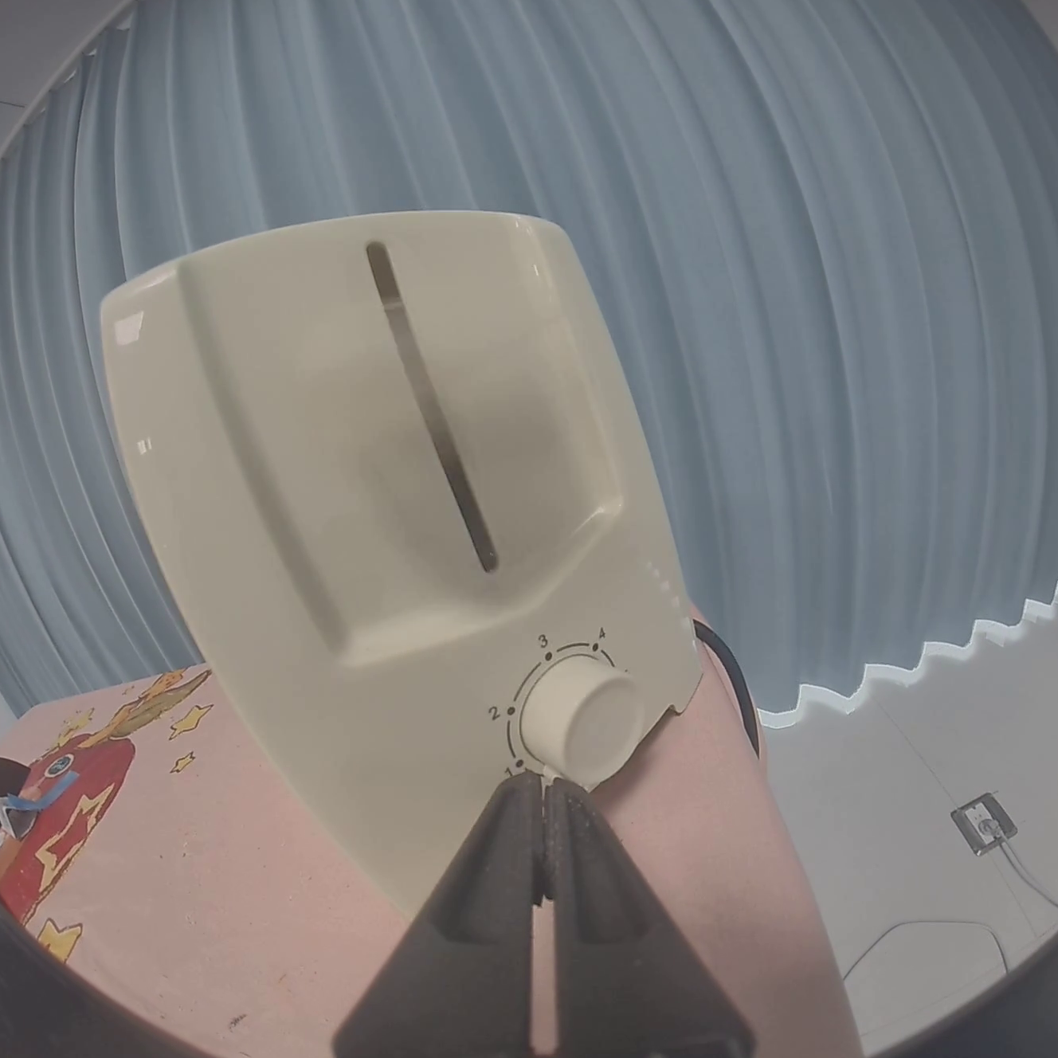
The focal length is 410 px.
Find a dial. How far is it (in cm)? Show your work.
Position in the image: (585, 719)
Edges: (547, 767), (619, 671)
Size in pixels = √((619 − 547)² + (767 − 671)²) = 120 px
True size ≈ 2.7 cm
Distance = focal length × true size / size in pixels = 410 × 2.7 / 120 = 9.2 cm
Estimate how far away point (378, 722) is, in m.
0.074
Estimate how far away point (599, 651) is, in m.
0.103
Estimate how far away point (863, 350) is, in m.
0.607
